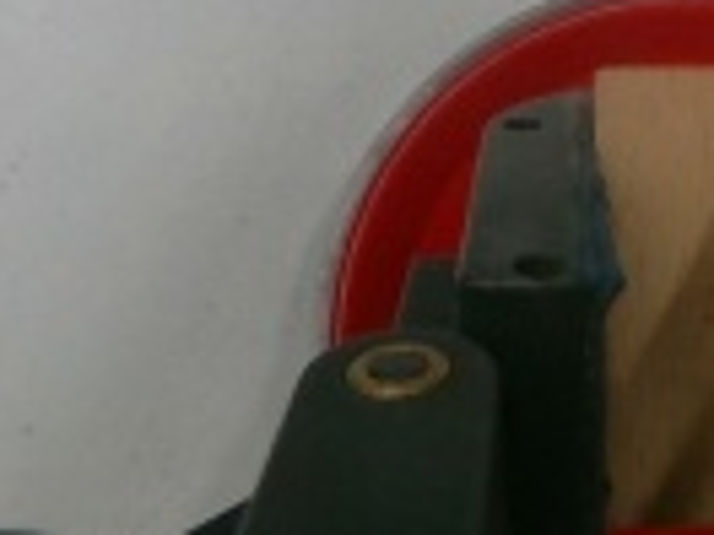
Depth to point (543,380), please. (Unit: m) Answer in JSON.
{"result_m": 0.080}
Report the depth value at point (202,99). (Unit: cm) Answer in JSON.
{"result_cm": 15.0}
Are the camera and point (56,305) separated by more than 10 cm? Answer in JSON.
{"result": true}
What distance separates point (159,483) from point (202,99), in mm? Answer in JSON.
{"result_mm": 47}
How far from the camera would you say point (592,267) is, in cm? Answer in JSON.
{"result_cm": 8.0}
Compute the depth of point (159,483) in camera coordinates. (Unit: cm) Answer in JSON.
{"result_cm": 14.7}
